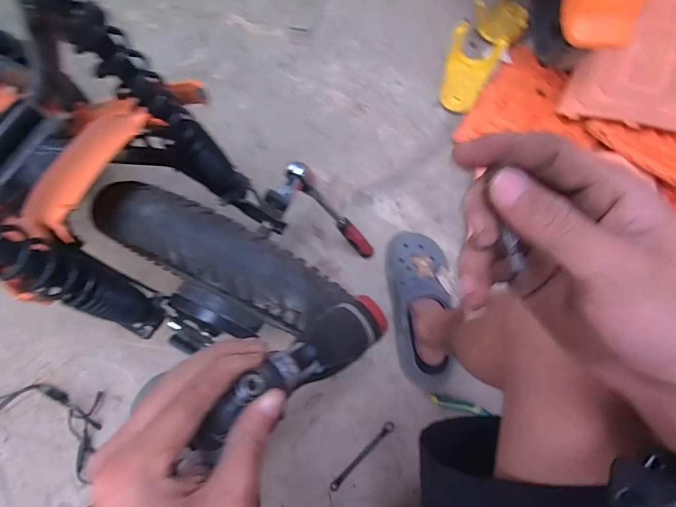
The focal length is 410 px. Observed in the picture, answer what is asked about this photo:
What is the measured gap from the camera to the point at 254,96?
0.886 metres

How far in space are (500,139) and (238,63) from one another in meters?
0.882

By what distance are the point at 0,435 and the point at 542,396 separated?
808 millimetres

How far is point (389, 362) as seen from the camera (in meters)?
0.704

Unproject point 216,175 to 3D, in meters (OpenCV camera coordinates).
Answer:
(-0.147, -0.095, 0.495)

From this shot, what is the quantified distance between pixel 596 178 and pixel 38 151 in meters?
0.616

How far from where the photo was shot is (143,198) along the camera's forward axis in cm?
39.6

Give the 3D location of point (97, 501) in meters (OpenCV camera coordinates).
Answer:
(-0.104, 0.107, 0.175)

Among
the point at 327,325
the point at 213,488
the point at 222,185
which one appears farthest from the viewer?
the point at 222,185

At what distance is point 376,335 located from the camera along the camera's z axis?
1.226 ft

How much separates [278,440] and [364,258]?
1.134 feet

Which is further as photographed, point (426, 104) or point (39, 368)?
point (426, 104)

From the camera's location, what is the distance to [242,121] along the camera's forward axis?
33.89 inches

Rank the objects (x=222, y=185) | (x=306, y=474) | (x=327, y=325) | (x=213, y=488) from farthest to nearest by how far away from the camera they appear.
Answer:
(x=306, y=474) → (x=222, y=185) → (x=327, y=325) → (x=213, y=488)

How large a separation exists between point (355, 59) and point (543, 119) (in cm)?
42.9

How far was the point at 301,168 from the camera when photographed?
60.5 cm

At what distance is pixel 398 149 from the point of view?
842 millimetres

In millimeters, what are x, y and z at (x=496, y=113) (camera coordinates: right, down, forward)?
(335, -295, 855)

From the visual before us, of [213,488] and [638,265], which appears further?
[213,488]

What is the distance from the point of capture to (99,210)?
18.19 inches

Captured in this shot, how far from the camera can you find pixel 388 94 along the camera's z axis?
2.938 ft

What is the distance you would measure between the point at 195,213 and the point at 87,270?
124 millimetres

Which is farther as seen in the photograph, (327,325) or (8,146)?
(8,146)
